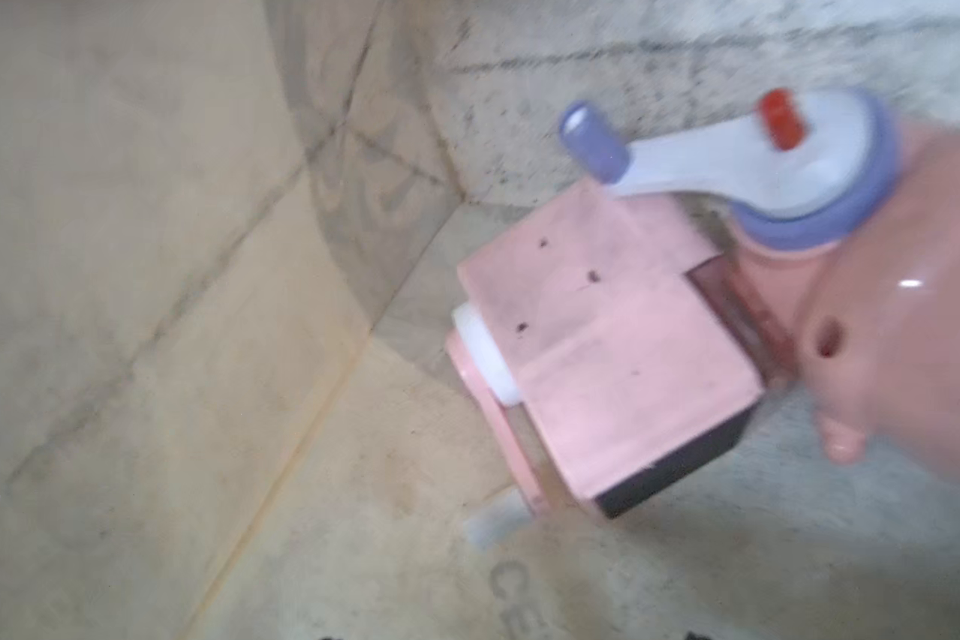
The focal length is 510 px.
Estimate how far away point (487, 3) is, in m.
0.184
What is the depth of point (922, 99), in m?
0.156
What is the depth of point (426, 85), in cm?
20.7
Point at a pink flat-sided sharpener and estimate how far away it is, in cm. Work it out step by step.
Location: (604, 345)
Opposite edges: (483, 407), (701, 294)
Span in the image = √((701 − 483)² + (407 − 294)²) = 246 px
Physical span ≈ 6.1 cm
Distance from the camera = focal length × physical span ÷ span in the image = 510 × 6.1 ÷ 246 = 12.6 cm
